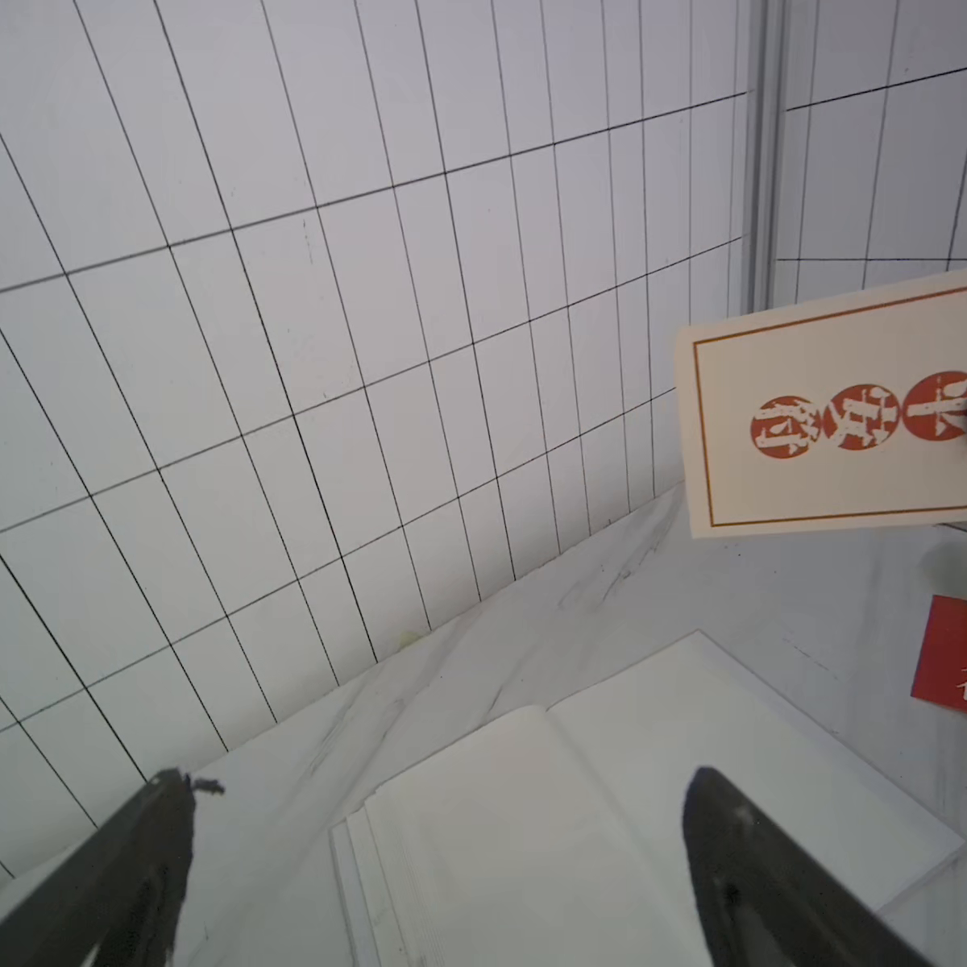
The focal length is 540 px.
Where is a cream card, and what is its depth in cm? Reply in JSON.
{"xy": [826, 391], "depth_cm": 22.7}
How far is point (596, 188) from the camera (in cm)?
61.9
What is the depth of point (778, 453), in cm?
24.0
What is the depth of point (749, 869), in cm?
7.3
